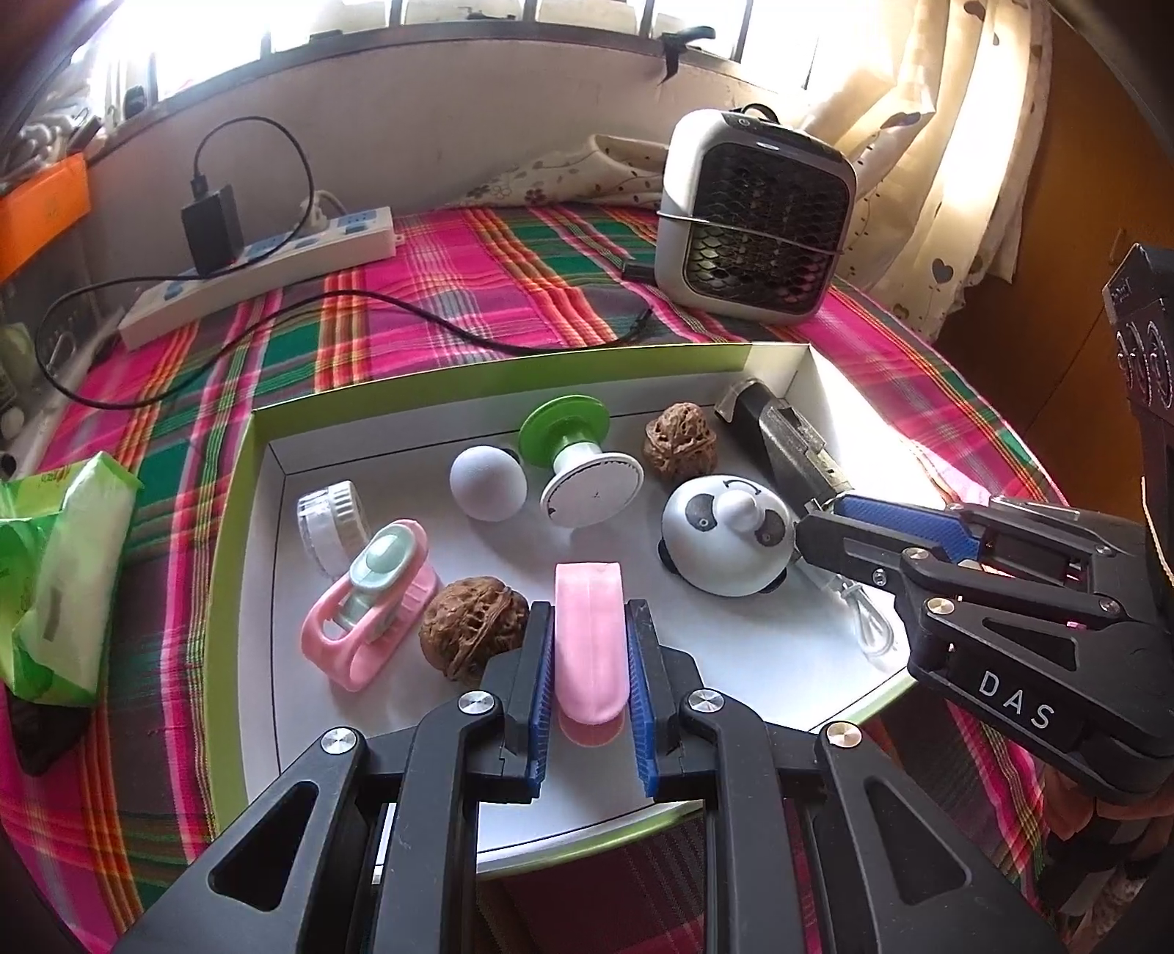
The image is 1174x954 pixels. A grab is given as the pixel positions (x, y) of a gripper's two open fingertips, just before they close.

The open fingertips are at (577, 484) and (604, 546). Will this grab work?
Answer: Yes

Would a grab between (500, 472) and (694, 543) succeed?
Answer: No

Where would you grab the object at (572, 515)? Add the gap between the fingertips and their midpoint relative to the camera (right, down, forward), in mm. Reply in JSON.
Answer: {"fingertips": [[539, 590], [655, 463]], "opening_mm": 66, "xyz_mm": [6, 6, 147]}

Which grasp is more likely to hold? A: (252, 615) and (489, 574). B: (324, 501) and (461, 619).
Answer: B

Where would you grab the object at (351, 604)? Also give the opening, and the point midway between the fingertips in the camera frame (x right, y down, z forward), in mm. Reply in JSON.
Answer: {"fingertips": [[363, 729], [370, 493]], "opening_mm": 80, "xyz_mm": [-67, 29, 121]}

